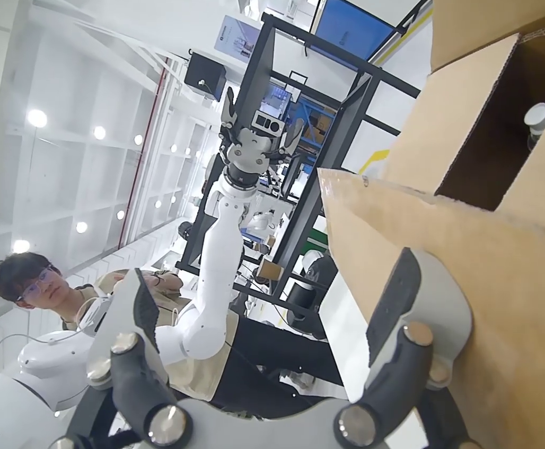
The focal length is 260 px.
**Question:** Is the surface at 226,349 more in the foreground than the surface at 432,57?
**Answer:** No.

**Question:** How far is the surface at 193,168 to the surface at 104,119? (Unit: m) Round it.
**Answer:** The surface at 104,119 lies at a distance from the surface at 193,168 of about 2.03 m.

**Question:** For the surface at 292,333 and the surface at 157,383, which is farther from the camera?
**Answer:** Of the surface at 292,333 and the surface at 157,383, the one farther from the camera is the surface at 292,333.

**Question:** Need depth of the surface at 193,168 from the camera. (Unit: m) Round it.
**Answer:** The surface at 193,168 appears at a camera distance of 5.75 m.

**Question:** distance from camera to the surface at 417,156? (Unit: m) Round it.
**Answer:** The z-distance from the camera to the surface at 417,156 is 0.24 m.

